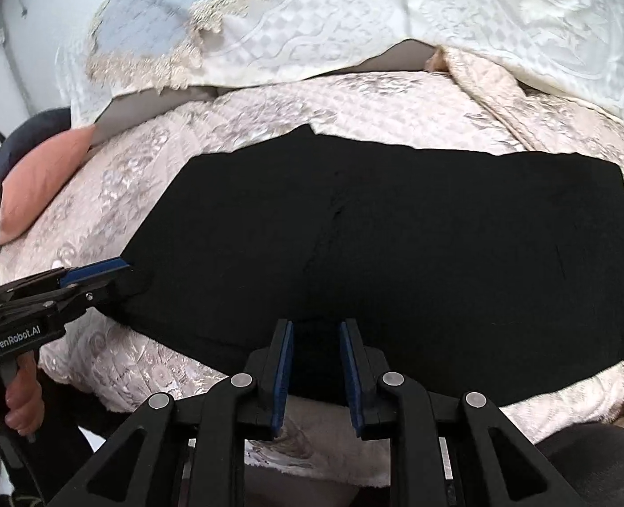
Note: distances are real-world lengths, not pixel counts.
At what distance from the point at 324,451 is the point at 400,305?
3.40 inches

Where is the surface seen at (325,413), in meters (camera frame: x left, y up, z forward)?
(-0.007, -0.081, 0.121)

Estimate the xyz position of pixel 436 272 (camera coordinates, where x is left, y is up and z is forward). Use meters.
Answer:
(-0.067, -0.010, 0.137)

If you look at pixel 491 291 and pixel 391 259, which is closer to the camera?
pixel 491 291

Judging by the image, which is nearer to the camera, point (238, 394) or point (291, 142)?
point (238, 394)

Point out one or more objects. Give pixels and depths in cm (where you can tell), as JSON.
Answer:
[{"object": "pink cushion", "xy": [41, 173]}, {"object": "pants", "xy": [405, 236], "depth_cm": 15.6}]

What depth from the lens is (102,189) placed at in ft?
1.266

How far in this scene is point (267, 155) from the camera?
24.7cm

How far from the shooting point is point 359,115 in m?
0.303

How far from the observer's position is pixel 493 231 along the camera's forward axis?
140 millimetres

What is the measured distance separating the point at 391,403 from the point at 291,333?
0.053 meters

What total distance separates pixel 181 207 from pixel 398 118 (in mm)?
256

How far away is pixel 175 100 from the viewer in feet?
1.856

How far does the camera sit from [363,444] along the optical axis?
11.0 centimetres

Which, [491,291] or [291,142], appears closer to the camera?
[491,291]

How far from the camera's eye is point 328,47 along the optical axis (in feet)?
1.396

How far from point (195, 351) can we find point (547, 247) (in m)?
0.224

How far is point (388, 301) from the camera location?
0.446 ft
